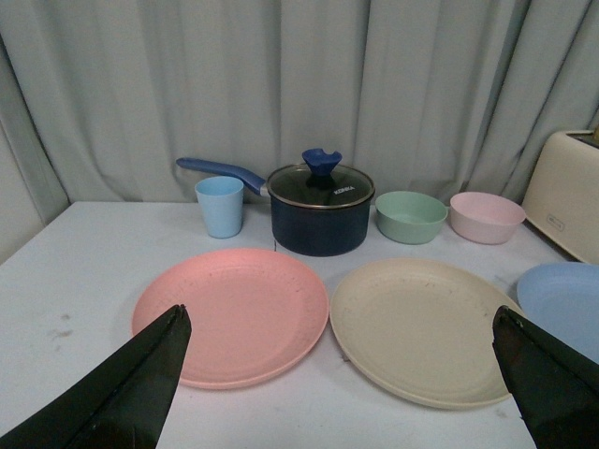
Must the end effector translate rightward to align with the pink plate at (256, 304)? no
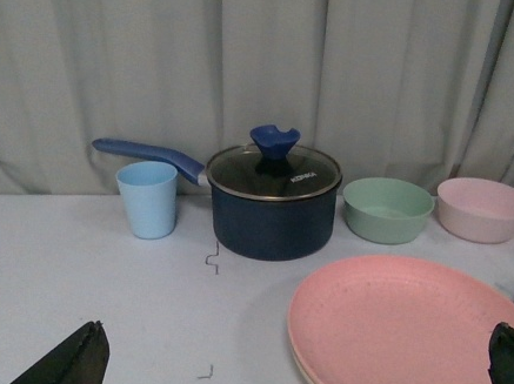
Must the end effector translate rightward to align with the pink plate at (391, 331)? yes
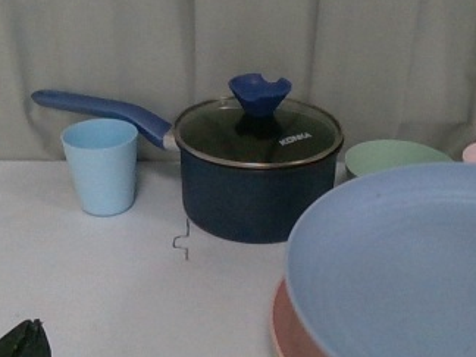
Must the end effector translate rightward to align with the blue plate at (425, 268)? yes
